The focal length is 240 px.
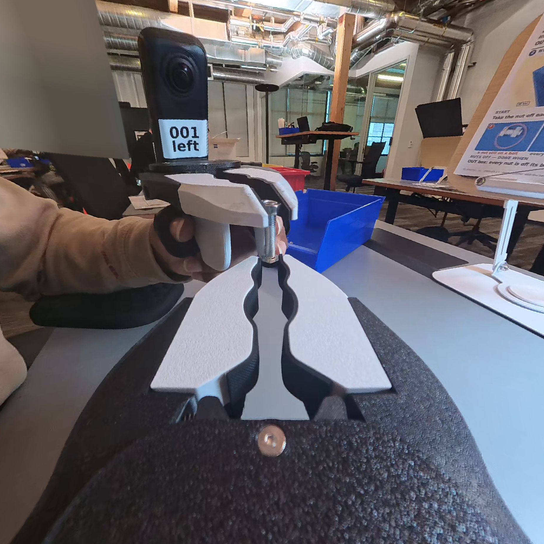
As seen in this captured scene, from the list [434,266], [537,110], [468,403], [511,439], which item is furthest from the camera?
[434,266]

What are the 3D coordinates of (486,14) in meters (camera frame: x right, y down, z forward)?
(3.191, -3.840, 3.572)

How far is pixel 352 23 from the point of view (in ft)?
11.971

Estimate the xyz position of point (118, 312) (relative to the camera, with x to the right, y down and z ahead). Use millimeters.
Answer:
(-188, 49, 292)

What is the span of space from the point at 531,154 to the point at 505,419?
12.60 inches

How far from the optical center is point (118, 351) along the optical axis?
259 mm

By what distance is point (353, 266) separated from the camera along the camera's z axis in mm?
457

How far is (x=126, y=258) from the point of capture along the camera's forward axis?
26.6 cm

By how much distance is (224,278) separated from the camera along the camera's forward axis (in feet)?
0.353

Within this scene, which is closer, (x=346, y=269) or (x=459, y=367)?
(x=459, y=367)

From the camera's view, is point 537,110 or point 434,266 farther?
point 434,266

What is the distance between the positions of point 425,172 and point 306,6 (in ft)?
9.487

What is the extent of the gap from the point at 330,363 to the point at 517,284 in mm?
480

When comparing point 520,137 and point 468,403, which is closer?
point 468,403

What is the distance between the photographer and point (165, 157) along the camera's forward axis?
0.202 m

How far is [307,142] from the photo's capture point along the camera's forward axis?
3.516 metres

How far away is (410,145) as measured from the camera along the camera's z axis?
187.89 inches

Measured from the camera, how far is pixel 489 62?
366.1cm

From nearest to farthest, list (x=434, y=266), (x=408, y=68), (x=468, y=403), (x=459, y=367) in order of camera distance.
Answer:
(x=468, y=403) < (x=459, y=367) < (x=434, y=266) < (x=408, y=68)

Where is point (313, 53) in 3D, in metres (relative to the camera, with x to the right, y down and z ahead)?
(0.805, -4.183, 4.592)

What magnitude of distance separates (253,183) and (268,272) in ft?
0.976

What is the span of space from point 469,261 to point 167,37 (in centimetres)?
58.2
